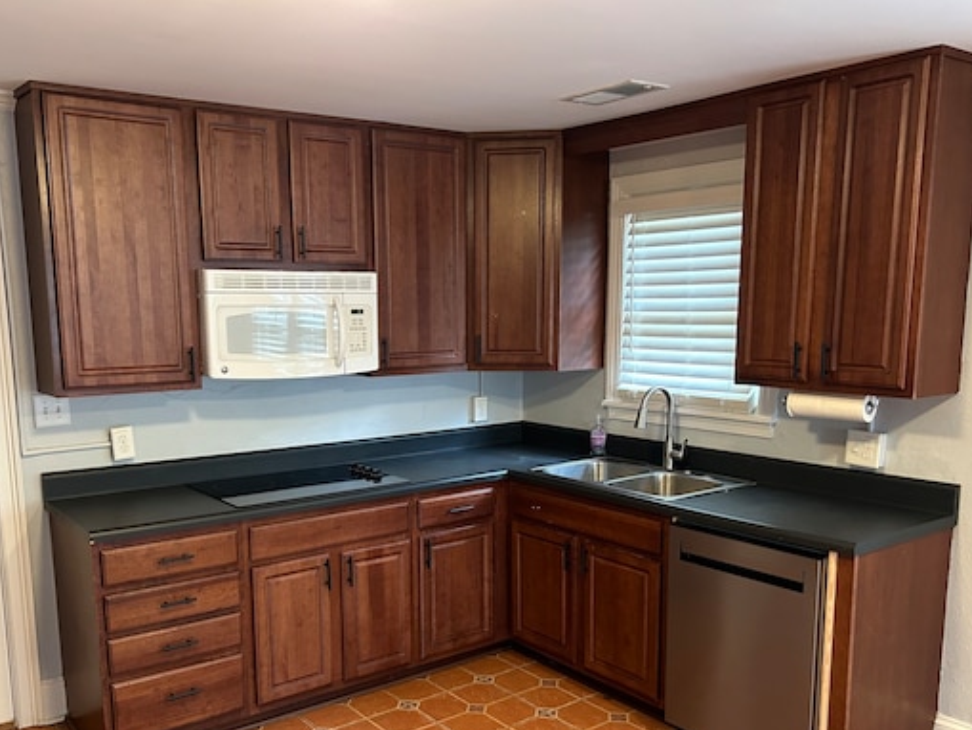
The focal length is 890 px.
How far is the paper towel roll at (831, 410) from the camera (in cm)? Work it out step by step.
Edge pixels: (783, 405), (877, 410)
Real span ≈ 32.4 cm
Span in the image = √((877 - 783)² + (410 - 405)²) = 94 px
Distance = focal length · real span / span in the image = 890 · 32.4 / 94 = 306.8 cm
